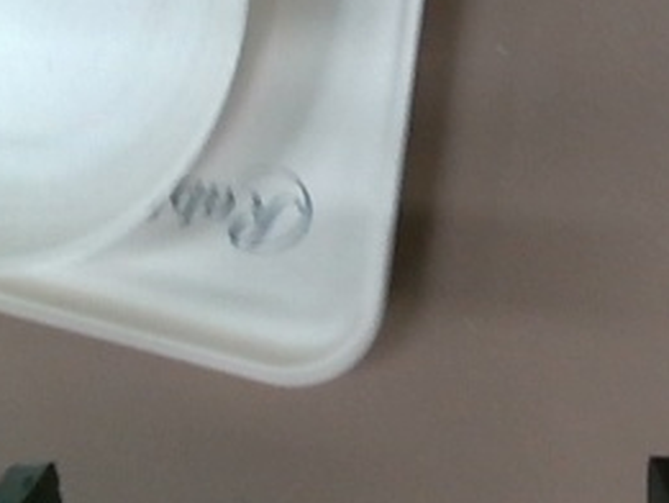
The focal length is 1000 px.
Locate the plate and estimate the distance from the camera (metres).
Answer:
(32, 85), 0.326 metres

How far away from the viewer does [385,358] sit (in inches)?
12.33

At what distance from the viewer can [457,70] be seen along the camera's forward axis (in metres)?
0.276

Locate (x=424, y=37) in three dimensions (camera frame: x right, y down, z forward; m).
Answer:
(0.026, -0.061, 0.277)

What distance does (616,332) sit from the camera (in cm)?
28.4

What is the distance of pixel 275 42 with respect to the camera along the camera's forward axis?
0.290m

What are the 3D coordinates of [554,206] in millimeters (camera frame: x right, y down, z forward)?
(63, -13, 279)

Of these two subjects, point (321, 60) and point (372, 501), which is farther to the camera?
point (372, 501)

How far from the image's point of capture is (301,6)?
284 millimetres

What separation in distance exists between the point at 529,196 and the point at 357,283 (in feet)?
0.195

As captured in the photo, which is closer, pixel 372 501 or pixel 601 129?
pixel 601 129

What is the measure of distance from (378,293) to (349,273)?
0.038 ft

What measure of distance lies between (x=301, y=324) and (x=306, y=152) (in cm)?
5.5

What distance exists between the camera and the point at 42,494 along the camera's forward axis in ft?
0.494

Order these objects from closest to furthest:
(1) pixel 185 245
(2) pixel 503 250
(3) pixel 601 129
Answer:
(3) pixel 601 129 → (2) pixel 503 250 → (1) pixel 185 245

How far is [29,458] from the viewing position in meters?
0.378

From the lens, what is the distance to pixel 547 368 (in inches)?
11.62

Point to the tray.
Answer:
(362,14)

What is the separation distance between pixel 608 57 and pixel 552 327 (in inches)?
3.18
